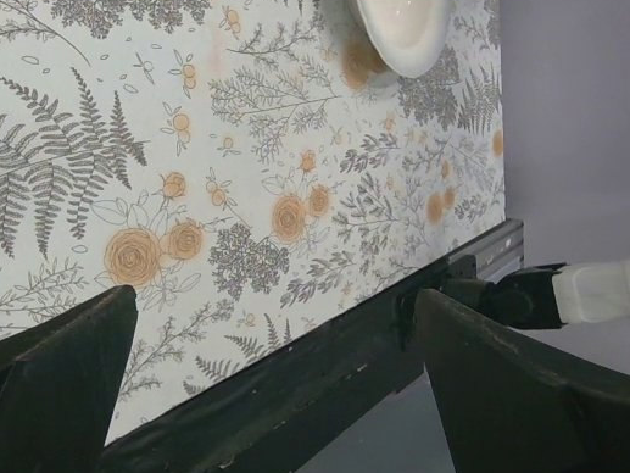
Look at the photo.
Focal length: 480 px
Q1. Find the depth of the spot at pixel [251, 246]. In cm, please. Round it.
A1. 38

Q2. how far away is the spot at pixel [6, 240] from the camera in this shot
In cm, please. Round it.
A2. 25

Q3. distance camera the spot at pixel [134, 206]
In cm, please. Round it.
A3. 30

Q4. Range to the spot at pixel [238, 220]? In cm, please. Round it.
A4. 37

Q5. Please give distance of the spot at pixel [134, 206] from the spot at pixel [547, 238]. In cm, please. Round it.
A5. 71

Q6. How far is the spot at pixel [511, 190] from where the picture was taken? In cm, please. Round it.
A6. 83

Q7. Determine the distance from the spot at pixel [251, 246] to the spot at pixel [134, 56]. In cm, please. Round it.
A7. 16

Q8. How far does the camera sit from the spot at pixel [134, 56]? In cm, please. Round it.
A8. 30

